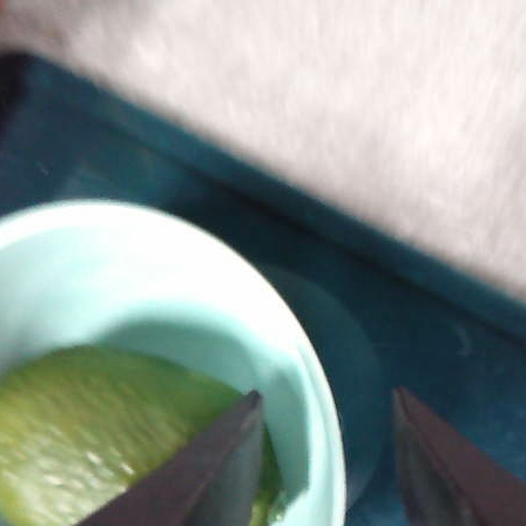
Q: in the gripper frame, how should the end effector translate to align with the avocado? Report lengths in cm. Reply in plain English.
Needs 5.5 cm left and 0.8 cm down to point at the avocado.
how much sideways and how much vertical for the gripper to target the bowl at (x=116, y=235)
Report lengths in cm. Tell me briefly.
Just 5.2 cm left and 3.5 cm up.
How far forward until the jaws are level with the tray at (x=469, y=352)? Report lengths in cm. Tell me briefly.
3.8 cm forward.
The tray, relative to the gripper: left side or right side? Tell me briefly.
Hmm, right.
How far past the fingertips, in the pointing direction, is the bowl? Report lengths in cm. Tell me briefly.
2.1 cm.
